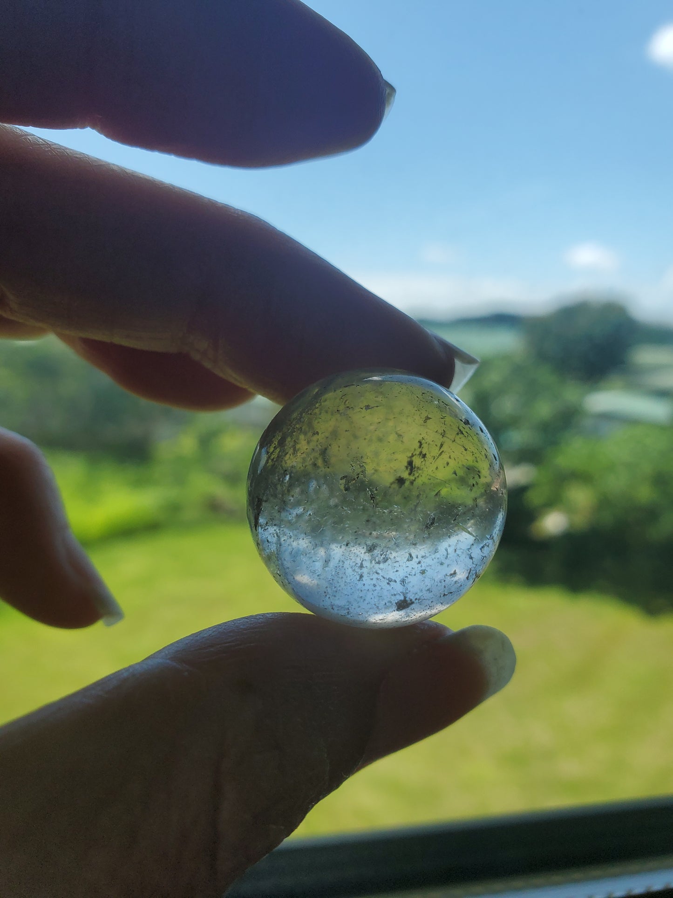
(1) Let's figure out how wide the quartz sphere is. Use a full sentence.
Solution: The span of the quartz sphere from edge to edge is 1.0 inches.
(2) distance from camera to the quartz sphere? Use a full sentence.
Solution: In camera coordinates, the quartz sphere has a depth of 3.0 inches.
